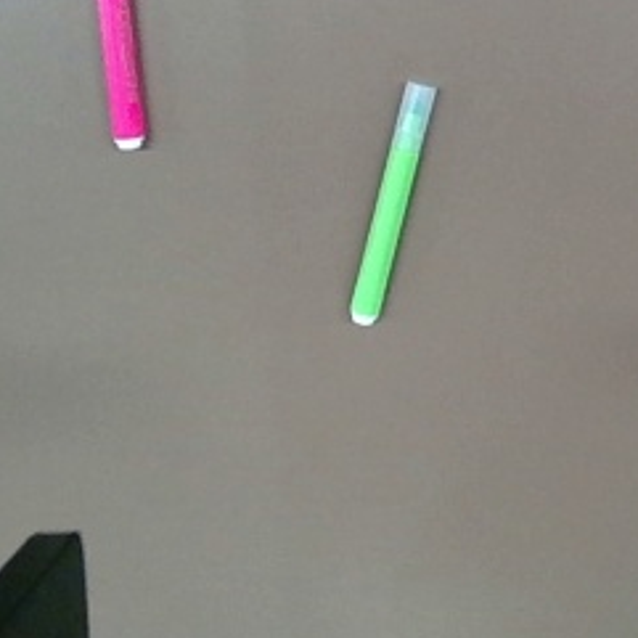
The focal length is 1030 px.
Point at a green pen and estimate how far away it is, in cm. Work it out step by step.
Position in the image: (387, 207)
Edge pixels: (361, 325), (422, 83)
Size in the image = sqrt((422 - 361)^2 + (325 - 83)^2) = 250 px
Physical size ≈ 13.4 cm
Depth = focal length * physical size / size in the image = 1030 * 13.4 / 250 = 55.2 cm
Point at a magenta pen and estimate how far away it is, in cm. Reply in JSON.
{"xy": [112, 17], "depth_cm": 51.6}
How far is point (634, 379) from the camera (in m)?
0.567
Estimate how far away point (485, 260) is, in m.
0.553
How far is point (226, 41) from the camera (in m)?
0.529
